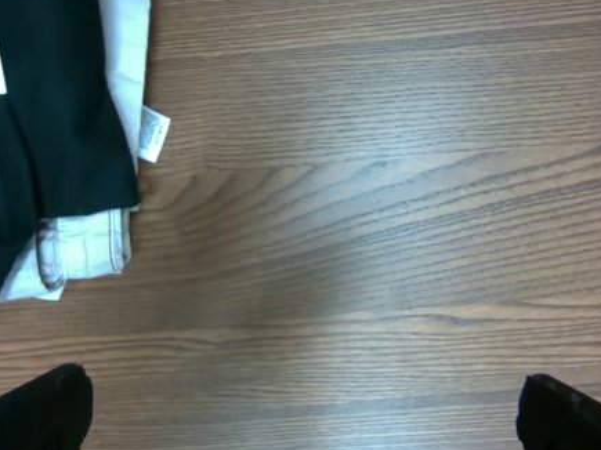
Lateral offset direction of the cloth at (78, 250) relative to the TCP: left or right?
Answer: Hmm, left.
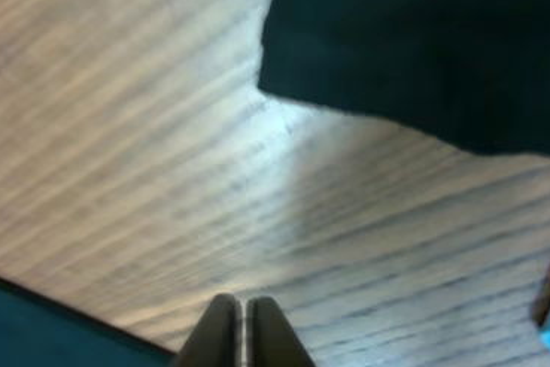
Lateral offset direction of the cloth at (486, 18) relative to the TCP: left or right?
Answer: Hmm, right.
